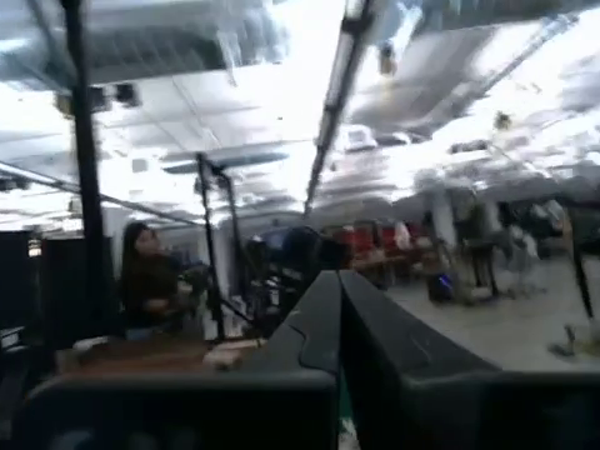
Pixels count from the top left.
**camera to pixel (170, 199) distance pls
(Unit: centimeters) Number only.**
462.6

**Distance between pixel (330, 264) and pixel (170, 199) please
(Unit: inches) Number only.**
168.9

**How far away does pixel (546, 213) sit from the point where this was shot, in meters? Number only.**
5.039

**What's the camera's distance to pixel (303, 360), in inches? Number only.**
2.4

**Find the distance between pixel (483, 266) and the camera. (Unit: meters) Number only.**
5.127

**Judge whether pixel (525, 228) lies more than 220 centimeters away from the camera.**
yep

